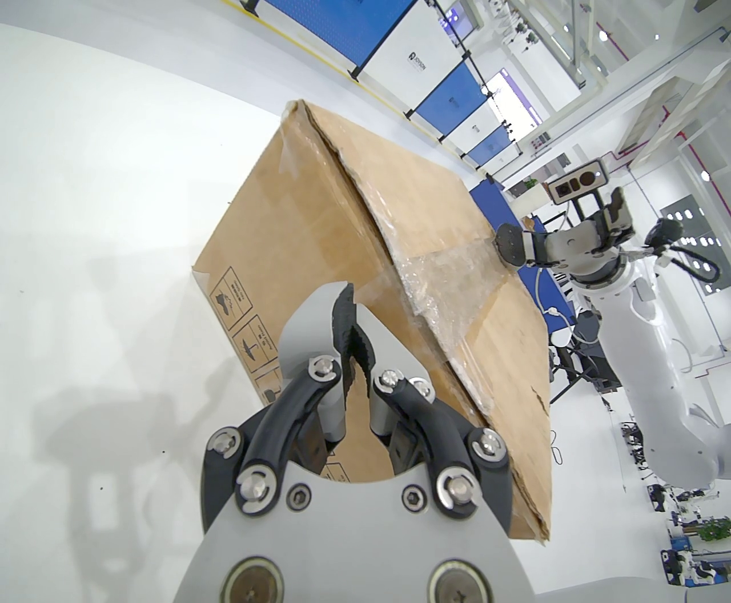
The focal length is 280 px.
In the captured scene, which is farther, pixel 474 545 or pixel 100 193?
pixel 100 193

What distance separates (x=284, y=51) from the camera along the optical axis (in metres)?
2.153

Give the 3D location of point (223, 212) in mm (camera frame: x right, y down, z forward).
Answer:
(-132, -96, 271)

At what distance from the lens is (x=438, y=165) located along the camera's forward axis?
30.4 centimetres

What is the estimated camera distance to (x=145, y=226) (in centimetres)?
21.0

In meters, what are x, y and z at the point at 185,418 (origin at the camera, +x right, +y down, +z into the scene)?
(-0.112, 0.073, 0.177)

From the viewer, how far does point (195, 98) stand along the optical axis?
0.308 m

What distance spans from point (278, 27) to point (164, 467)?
3416 mm

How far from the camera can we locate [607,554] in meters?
2.741

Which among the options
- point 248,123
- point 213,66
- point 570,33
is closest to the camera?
point 248,123

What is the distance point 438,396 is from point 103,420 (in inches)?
7.34

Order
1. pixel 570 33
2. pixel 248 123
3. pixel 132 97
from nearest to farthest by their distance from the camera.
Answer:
pixel 132 97, pixel 248 123, pixel 570 33

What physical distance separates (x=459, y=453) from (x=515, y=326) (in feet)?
0.675

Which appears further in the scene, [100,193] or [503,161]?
[503,161]

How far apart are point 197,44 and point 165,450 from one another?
6.921 feet

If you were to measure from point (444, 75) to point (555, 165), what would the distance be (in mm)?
3398

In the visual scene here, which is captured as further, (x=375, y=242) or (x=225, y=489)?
(x=375, y=242)

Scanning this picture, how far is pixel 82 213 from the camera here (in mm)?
182

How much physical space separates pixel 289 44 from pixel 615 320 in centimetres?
317.9

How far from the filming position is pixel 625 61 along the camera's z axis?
4137 millimetres

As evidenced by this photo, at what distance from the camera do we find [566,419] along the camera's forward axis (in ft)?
11.375

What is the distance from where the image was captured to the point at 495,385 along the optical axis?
0.148 m

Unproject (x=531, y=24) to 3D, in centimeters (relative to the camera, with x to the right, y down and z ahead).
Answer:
(318.1, -510.5, 439.6)
